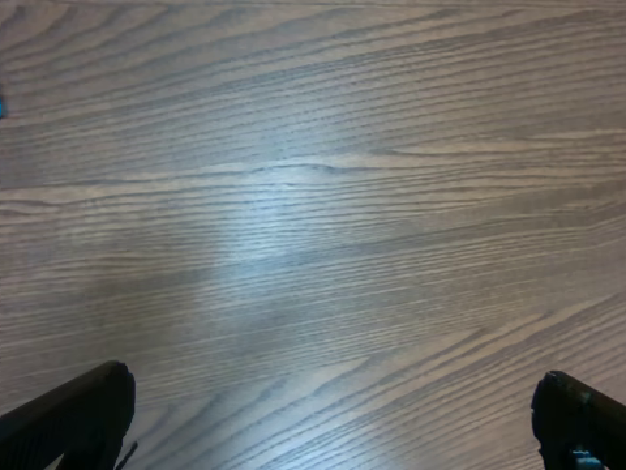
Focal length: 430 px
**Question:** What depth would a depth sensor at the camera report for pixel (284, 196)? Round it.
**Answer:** 0.33 metres

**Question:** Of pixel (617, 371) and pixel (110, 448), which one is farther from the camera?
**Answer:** Pixel (617, 371)

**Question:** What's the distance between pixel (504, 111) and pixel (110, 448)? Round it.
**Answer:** 0.39 metres

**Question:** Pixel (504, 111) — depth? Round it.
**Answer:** 0.38 metres

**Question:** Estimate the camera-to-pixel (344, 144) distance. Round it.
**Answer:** 0.34 metres

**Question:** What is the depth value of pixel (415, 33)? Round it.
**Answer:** 0.36 metres

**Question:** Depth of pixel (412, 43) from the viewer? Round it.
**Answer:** 0.36 metres

